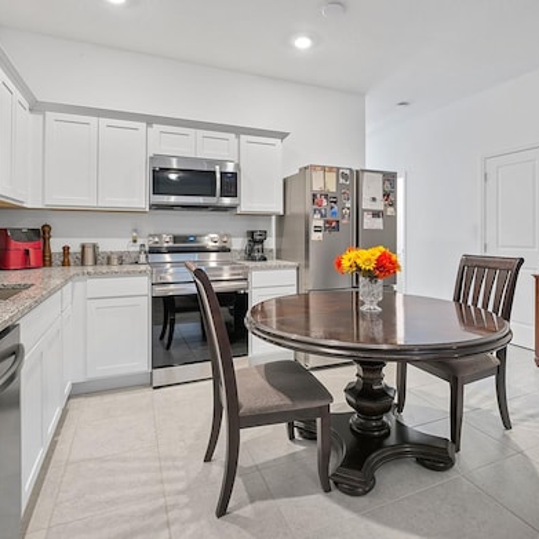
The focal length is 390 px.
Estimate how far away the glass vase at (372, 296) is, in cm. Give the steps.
Endpoints: (370, 277), (370, 312)
Physical size ≈ 18.2 cm
Size in the image = 312 - 277 = 35 px
Distance from the camera = focal length * physical size / size in the image = 390 * 18.2 / 35 = 202.8 cm
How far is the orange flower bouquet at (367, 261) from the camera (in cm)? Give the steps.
Endpoints: (335, 259), (400, 269)
Physical size ≈ 33.0 cm
Size in the image = sqrt((400 - 335)^2 + (269 - 259)^2) = 66 px
Distance from the camera = focal length * physical size / size in the image = 390 * 33.0 / 66 = 195.0 cm
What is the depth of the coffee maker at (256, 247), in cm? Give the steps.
Endpoints: (255, 230), (255, 261)
Physical size ≈ 29.9 cm
Size in the image = 261 - 230 = 31 px
Distance from the camera = focal length * physical size / size in the image = 390 * 29.9 / 31 = 376.2 cm
